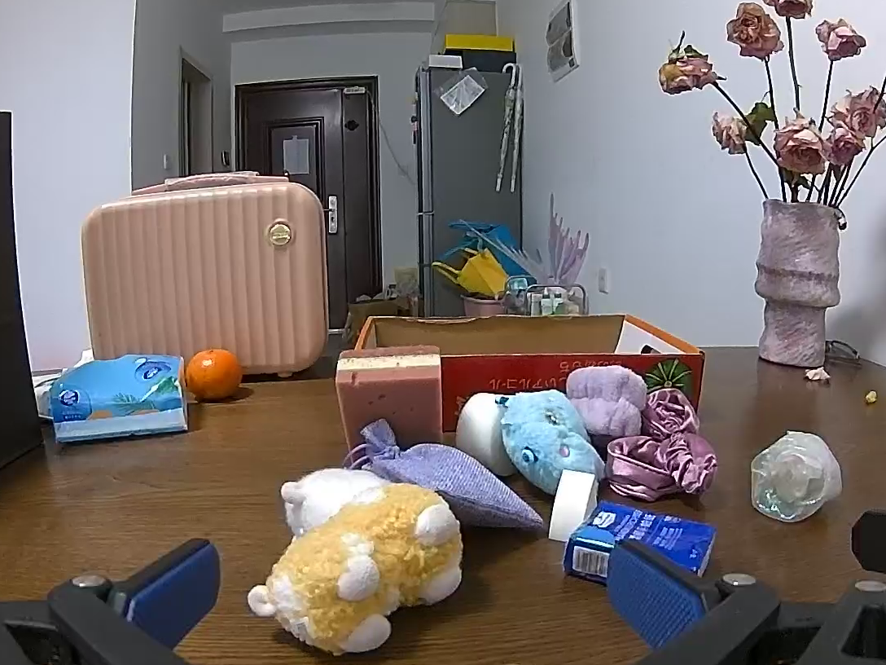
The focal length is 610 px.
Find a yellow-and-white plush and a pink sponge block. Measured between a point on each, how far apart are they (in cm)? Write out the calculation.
Yellow-and-white plush: at (393, 546), depth: about 27.1 cm
Pink sponge block: at (393, 384), depth: about 40.0 cm
Difference in the image plane: about 7.6 cm
Depth difference = 40.0 - 27.1 = 12.9 cm
Distance = sqrt(difference in the image plane^2 + depth difference^2) = sqrt(7.6^2 + 12.9^2) = 15.0 cm
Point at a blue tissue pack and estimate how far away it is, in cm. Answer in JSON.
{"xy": [126, 395], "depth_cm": 52.0}
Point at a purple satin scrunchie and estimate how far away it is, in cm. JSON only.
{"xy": [646, 469], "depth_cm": 39.7}
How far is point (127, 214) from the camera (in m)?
0.64
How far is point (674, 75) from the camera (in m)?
0.58
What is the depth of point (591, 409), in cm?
44.2
